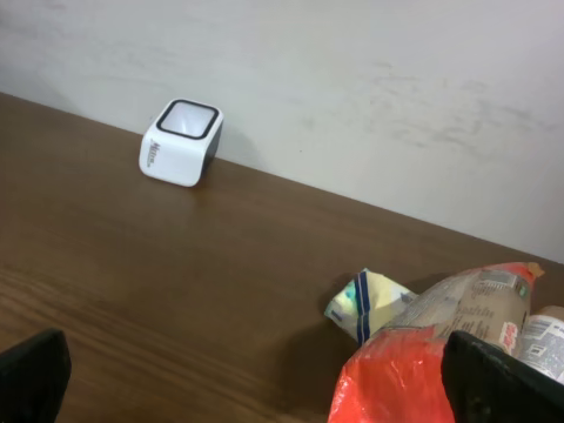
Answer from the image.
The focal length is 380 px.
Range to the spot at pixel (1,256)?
33.0cm.
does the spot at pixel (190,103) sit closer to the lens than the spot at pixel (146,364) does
No.
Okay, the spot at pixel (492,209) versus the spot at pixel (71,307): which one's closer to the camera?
The spot at pixel (71,307).
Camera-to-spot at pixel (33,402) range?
7.8cm.
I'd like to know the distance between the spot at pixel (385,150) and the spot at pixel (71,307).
47.9cm.
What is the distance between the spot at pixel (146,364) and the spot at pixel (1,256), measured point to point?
18.0cm.
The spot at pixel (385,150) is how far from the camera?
59.9cm.
